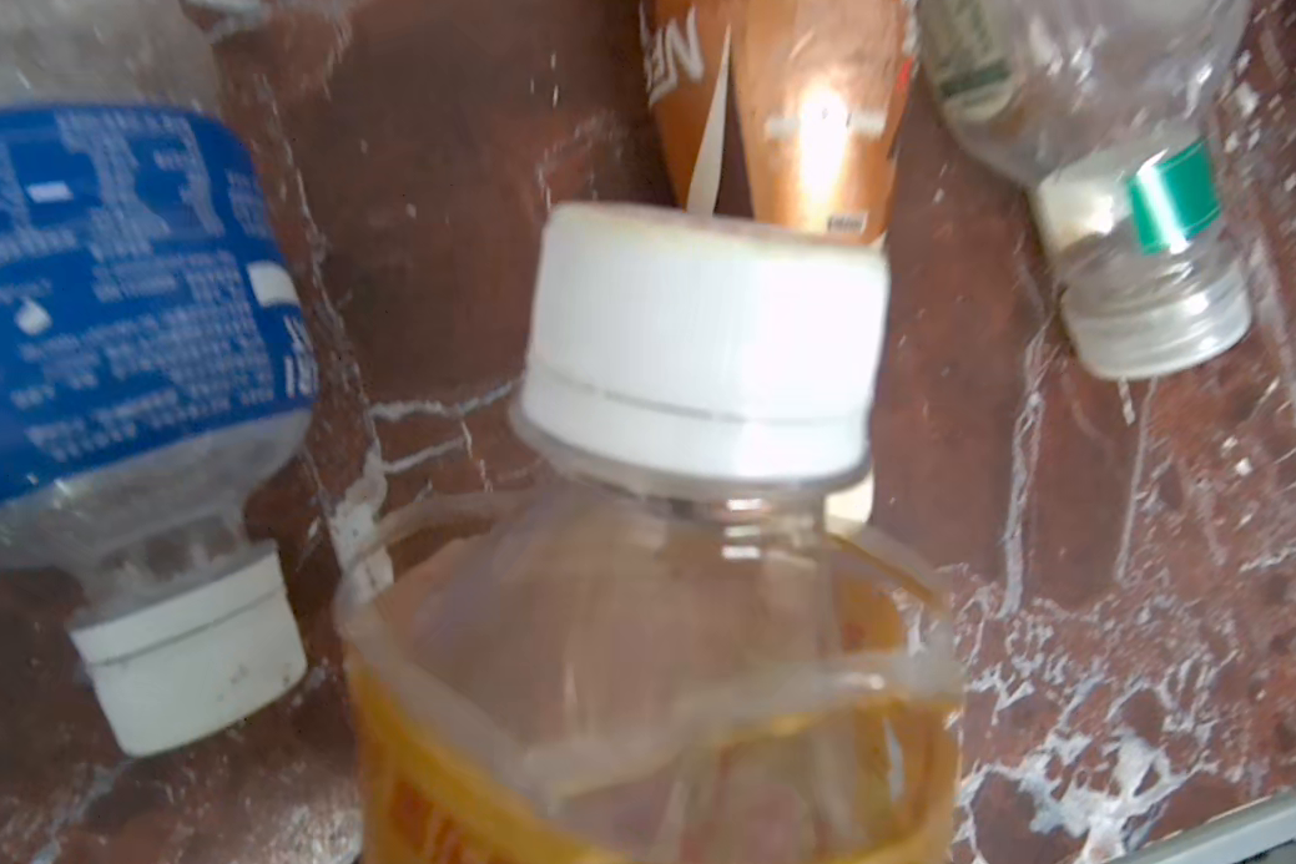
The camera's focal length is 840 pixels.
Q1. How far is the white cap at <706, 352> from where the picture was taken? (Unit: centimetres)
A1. about 7.4 centimetres

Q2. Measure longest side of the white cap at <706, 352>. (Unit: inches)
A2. about 1.3 inches

